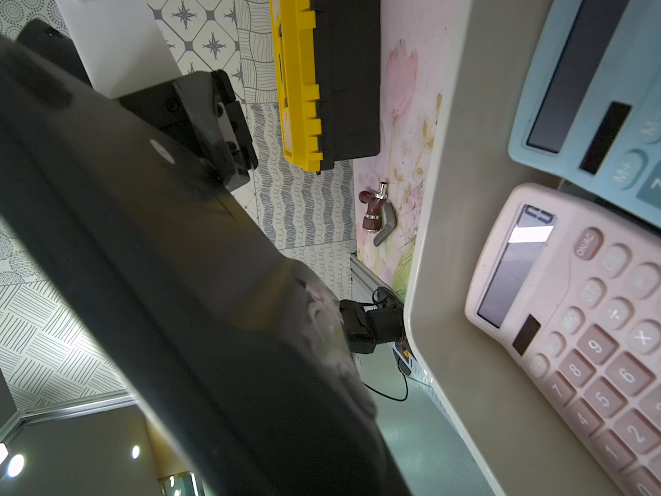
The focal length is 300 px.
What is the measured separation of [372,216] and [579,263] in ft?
1.527

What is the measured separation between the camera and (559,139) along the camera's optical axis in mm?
180

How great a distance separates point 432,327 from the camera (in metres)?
0.271

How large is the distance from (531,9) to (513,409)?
234 mm

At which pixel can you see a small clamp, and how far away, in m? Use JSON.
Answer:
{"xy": [378, 209], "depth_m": 0.626}

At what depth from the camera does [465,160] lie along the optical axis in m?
0.202

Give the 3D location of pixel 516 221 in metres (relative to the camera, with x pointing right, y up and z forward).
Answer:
(0.122, 0.017, 0.205)

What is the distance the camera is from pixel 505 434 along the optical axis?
8.16 inches

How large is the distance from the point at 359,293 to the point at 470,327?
0.594 m

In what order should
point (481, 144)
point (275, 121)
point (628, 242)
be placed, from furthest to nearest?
point (275, 121)
point (481, 144)
point (628, 242)

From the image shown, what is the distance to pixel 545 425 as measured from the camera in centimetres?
20.9

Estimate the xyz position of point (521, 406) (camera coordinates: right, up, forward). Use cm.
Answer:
(13.5, -10.6, 22.2)

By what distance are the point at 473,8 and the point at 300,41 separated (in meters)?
0.410

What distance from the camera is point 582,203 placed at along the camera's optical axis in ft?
0.574

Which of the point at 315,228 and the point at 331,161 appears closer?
the point at 331,161

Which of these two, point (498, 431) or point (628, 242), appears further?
point (498, 431)

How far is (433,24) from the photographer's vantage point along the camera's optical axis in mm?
406

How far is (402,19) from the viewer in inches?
18.56
